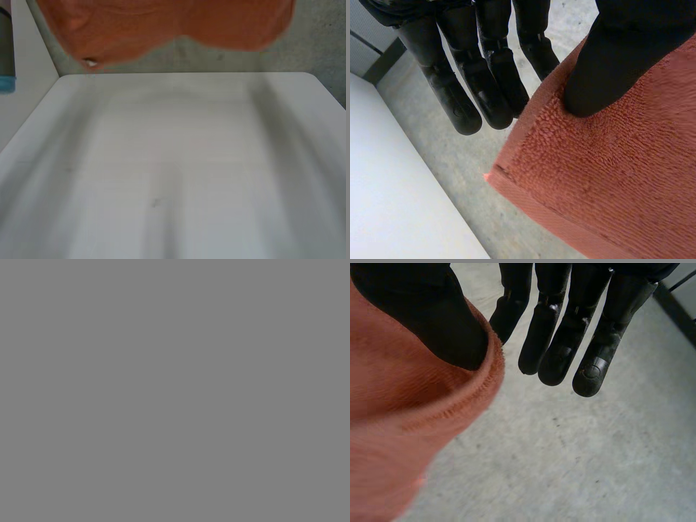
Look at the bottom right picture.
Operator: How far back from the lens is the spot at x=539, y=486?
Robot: 63.4 centimeters
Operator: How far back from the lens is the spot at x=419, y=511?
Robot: 51.2 centimeters
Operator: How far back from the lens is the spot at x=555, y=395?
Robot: 74.0 centimeters
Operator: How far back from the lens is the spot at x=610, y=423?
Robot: 79.7 centimeters
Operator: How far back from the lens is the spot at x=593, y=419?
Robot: 77.3 centimeters
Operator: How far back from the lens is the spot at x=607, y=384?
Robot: 84.6 centimeters
